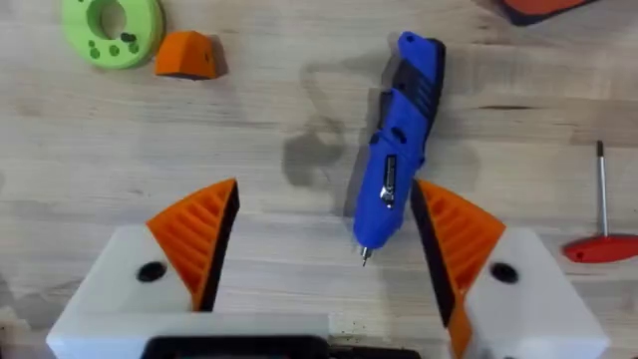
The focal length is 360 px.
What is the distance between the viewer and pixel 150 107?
0.37 m

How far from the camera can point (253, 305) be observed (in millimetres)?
415

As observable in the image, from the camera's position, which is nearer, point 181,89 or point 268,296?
point 181,89

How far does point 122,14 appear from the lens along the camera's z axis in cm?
35.0

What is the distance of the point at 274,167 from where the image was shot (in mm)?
379

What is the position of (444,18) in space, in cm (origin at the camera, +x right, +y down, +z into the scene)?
(11.3, -14.7, 34.3)

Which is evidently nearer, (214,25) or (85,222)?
(214,25)

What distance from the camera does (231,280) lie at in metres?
0.41

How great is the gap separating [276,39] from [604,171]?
352 mm

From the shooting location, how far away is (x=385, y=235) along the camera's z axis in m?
0.35

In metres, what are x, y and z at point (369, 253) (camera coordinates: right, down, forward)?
(0.047, 0.083, 0.379)

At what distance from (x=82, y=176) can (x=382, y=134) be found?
1.044 feet

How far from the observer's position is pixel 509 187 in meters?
0.38

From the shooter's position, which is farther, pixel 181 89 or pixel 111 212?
pixel 111 212

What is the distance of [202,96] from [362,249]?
0.754 ft

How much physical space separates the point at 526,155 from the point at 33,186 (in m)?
0.52

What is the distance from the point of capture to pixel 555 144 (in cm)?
36.5

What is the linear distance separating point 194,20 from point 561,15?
34.6 centimetres

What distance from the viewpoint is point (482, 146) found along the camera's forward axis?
36.8cm

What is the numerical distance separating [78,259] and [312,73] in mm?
334

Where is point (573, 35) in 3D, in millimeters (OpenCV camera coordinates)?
(235, -131, 342)
